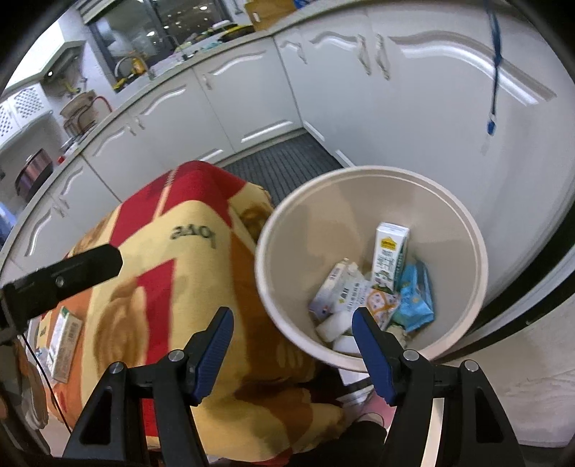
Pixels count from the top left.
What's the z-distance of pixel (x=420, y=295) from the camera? Roughly 0.295 m
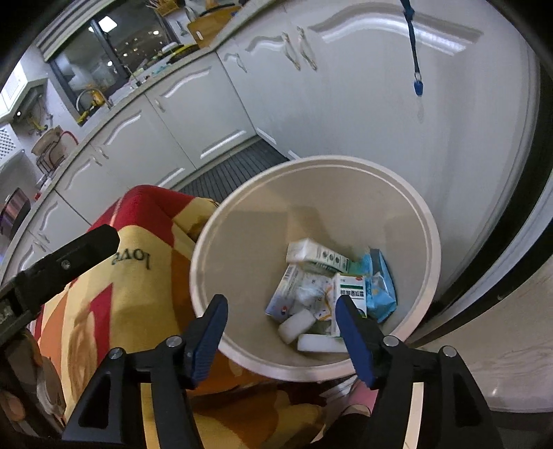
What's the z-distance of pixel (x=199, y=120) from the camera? Roughly 1.066 m
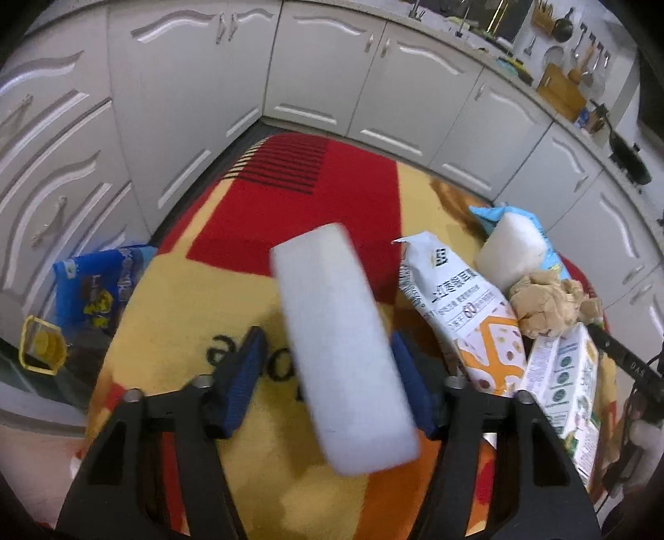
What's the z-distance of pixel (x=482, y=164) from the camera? Roughly 1.114 m
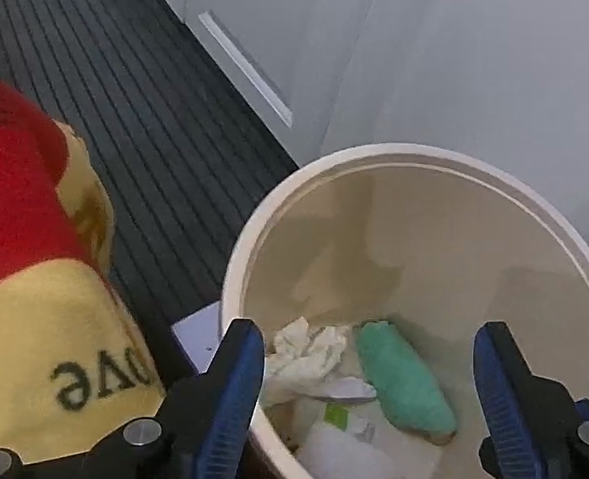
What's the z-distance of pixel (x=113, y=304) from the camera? Roughly 0.208 m
